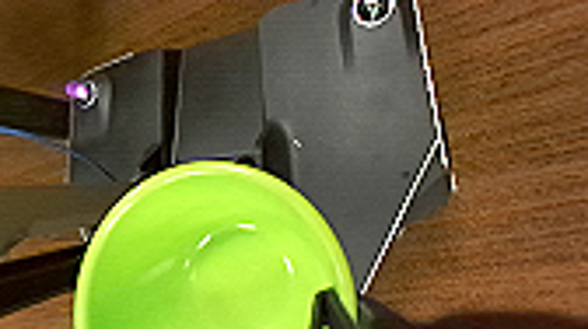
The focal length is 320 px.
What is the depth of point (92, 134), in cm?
59.8
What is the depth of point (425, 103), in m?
0.396
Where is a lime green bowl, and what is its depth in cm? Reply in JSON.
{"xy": [211, 257], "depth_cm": 16.6}
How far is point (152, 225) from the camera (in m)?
0.146
